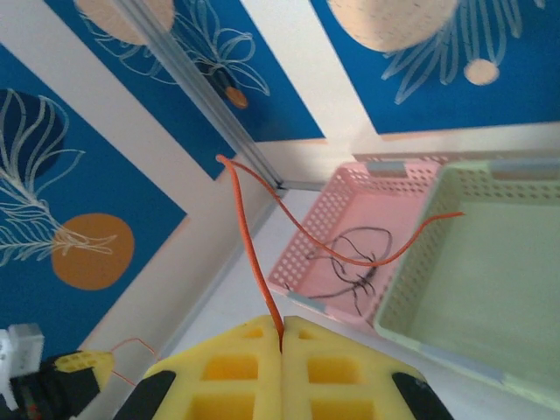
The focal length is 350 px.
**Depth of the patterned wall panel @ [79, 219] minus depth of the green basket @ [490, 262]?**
20.9 centimetres

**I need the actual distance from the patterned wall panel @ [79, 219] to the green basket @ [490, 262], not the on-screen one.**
72.9 centimetres

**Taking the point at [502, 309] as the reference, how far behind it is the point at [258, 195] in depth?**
53.1 centimetres

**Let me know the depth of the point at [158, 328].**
81.4 centimetres

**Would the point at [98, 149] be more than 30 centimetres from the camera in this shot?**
yes

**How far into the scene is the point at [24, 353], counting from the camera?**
34.8 centimetres

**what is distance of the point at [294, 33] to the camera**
53.9 centimetres

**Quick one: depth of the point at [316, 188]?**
85.2 centimetres

